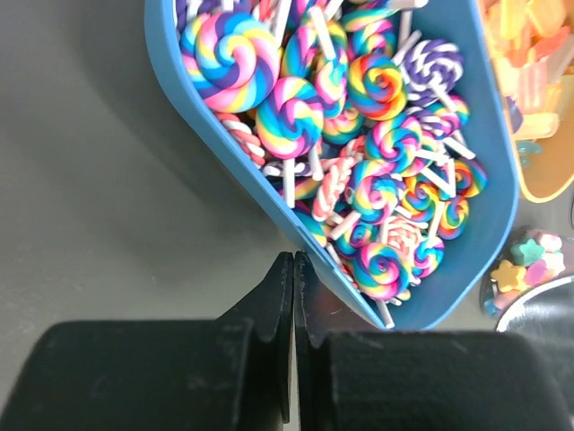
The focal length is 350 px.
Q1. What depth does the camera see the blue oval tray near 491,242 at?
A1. Approx. 7.0 inches

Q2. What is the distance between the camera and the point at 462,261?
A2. Approx. 7.2 inches

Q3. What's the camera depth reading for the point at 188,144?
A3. Approx. 5.1 inches

